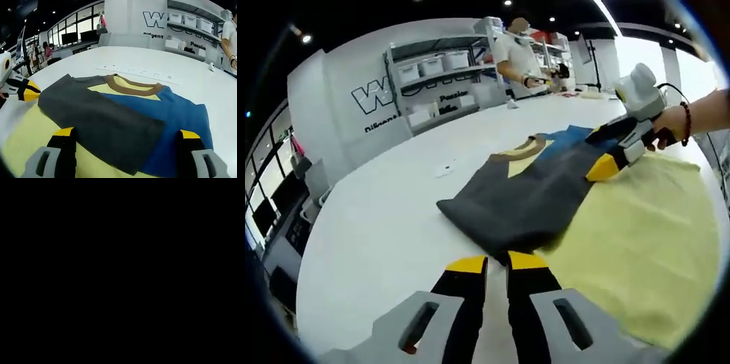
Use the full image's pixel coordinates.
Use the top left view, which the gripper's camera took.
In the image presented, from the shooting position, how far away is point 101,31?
6.814 ft

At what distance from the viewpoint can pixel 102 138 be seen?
0.104 meters

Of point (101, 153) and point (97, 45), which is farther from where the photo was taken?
point (97, 45)

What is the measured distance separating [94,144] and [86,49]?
93.73 inches

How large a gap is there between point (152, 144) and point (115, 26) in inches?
102.63

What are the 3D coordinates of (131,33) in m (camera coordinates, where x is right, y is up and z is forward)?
(0.318, 1.490, 2.108)

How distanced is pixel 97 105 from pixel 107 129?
1.99 inches

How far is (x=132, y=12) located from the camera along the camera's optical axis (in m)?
1.772

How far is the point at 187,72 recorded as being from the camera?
29.2 cm

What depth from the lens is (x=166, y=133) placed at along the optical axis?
9.8cm

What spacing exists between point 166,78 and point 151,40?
2.294m

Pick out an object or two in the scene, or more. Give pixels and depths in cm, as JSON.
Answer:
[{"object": "garment", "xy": [124, 119], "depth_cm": 12.6}, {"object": "white tabletop", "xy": [189, 78], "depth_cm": 24.5}]

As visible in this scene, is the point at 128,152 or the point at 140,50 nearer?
the point at 128,152

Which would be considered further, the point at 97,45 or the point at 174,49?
the point at 97,45

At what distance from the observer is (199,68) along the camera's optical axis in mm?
350

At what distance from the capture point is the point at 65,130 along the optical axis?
0.300 ft

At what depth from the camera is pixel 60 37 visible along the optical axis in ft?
12.682

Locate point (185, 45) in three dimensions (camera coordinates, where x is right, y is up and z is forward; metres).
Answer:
(1.372, 0.910, 1.349)
